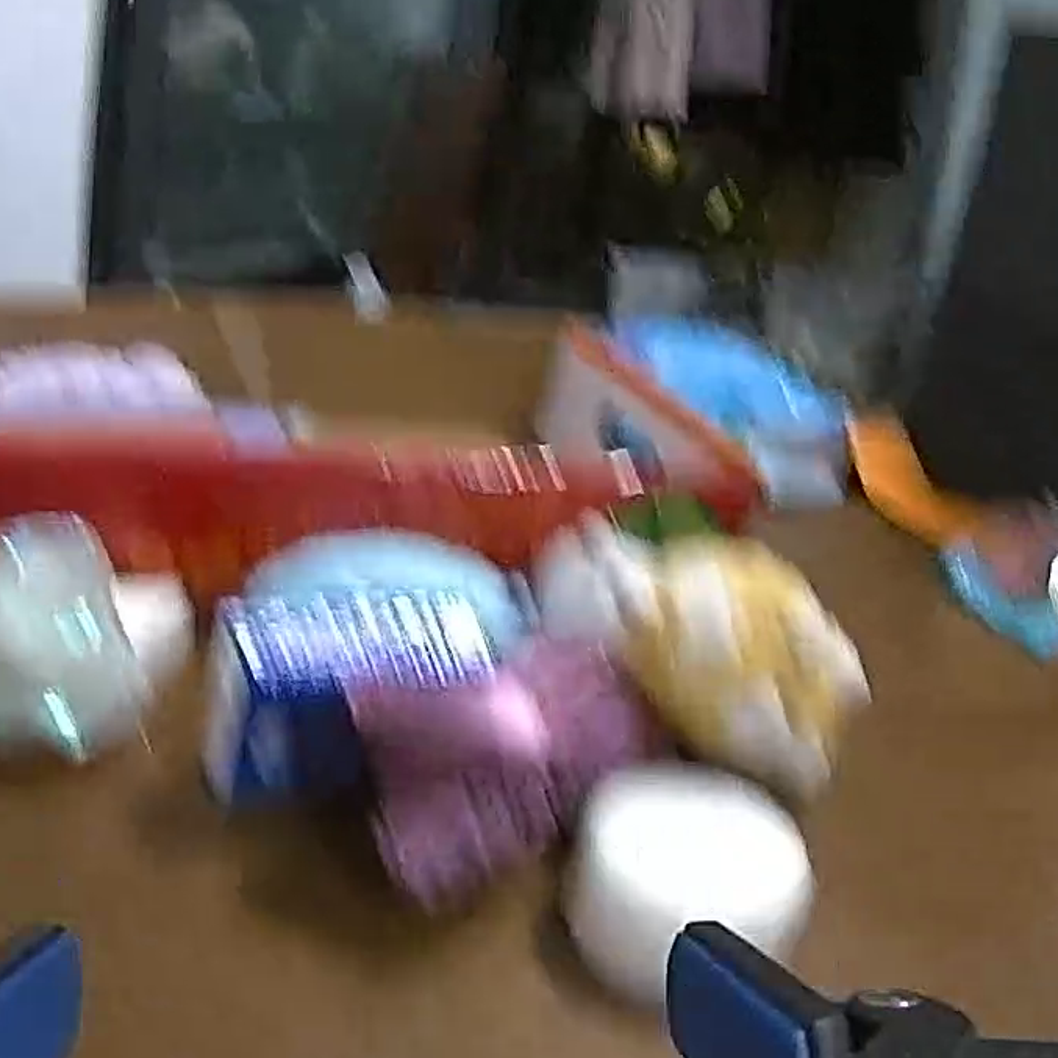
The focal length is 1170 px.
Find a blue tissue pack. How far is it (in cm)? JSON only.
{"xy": [283, 658], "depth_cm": 30.1}
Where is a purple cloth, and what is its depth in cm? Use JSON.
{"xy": [482, 771], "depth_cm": 28.4}
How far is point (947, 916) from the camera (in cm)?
32.1
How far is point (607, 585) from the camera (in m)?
0.364
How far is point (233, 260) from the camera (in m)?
2.111
